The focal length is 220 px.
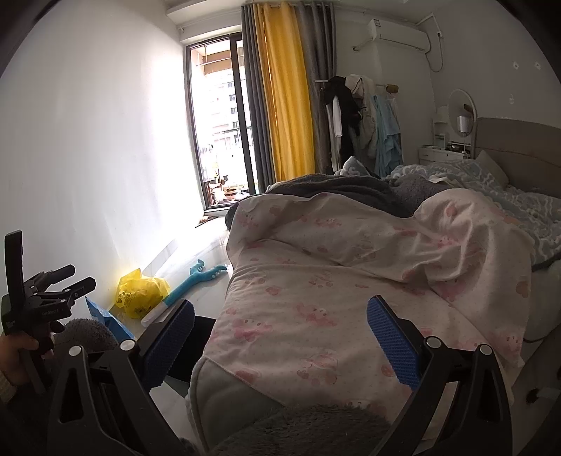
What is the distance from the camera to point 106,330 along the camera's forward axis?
27.7cm

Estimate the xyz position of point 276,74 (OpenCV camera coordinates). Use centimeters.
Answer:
(-2.9, -159.0, 168.5)

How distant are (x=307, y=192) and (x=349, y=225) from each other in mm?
171

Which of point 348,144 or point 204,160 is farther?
point 204,160

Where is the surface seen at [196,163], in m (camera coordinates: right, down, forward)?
(-0.991, -0.872, 2.328)

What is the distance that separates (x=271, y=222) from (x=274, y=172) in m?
1.62

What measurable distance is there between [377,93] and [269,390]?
244.0 cm

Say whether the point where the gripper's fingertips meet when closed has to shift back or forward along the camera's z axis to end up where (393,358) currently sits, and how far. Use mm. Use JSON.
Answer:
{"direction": "back", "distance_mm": 52}

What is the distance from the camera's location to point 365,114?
5.790ft

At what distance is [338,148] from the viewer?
1.83 m

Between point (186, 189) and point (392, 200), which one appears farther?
point (186, 189)

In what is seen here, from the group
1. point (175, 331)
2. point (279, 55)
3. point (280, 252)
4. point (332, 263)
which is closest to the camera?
point (175, 331)

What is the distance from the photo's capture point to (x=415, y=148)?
204.4 centimetres

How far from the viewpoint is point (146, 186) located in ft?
4.48

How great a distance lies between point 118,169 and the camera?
1040mm

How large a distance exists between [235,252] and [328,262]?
0.979 feet

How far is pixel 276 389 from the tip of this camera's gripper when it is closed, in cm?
17.1

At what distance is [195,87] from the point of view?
2.06 m

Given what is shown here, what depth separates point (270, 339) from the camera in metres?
0.29

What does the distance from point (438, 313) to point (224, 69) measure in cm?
302.0

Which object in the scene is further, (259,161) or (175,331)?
(259,161)

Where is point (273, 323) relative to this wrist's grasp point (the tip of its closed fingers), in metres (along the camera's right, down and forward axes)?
(-0.011, 0.099, 0.190)

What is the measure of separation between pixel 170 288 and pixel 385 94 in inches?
102.31

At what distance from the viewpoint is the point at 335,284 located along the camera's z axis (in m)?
0.41

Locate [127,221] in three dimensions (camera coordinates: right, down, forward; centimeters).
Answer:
(-98.8, -9.8, 114.7)

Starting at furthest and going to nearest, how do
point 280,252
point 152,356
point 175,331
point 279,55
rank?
point 279,55 → point 280,252 → point 175,331 → point 152,356

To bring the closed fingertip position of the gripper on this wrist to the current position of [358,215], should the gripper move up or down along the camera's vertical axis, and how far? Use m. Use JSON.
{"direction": "up", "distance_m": 0.088}
